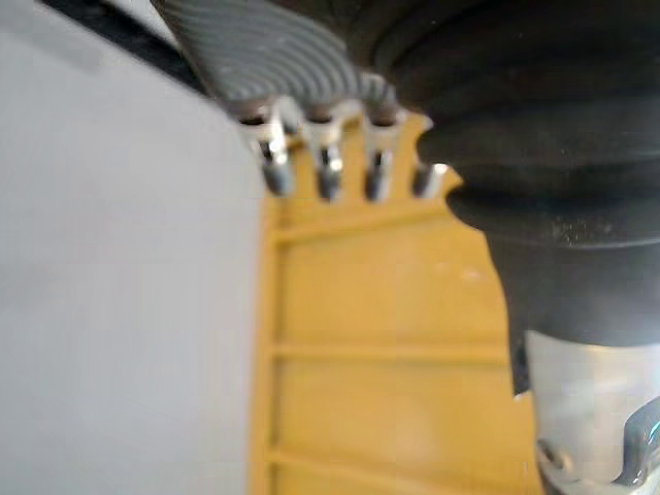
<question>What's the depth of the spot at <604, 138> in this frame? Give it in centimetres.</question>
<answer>roughly 5.2 centimetres</answer>
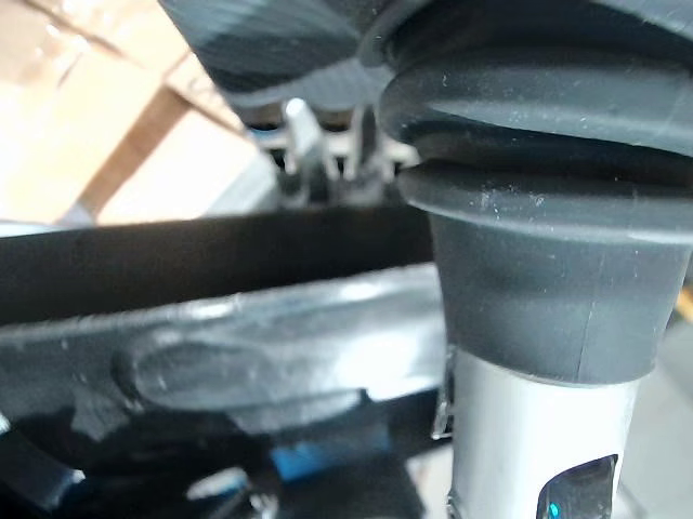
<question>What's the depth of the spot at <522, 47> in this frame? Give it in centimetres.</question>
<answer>roughly 4.7 centimetres</answer>
